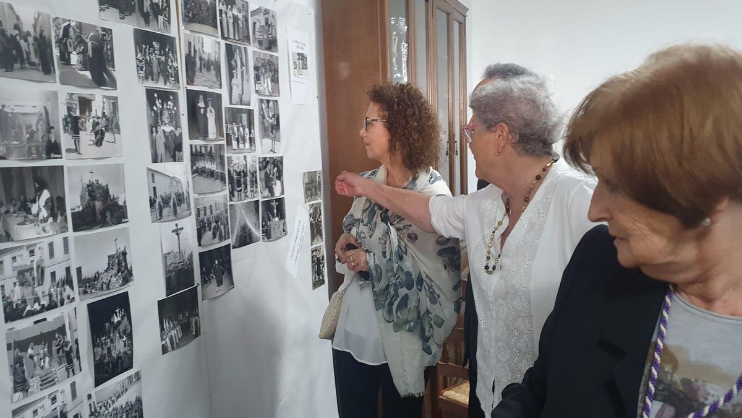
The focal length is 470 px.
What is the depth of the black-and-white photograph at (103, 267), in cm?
99.7
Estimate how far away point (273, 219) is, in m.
1.560
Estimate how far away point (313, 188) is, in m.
1.777
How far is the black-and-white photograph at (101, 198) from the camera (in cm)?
97.3
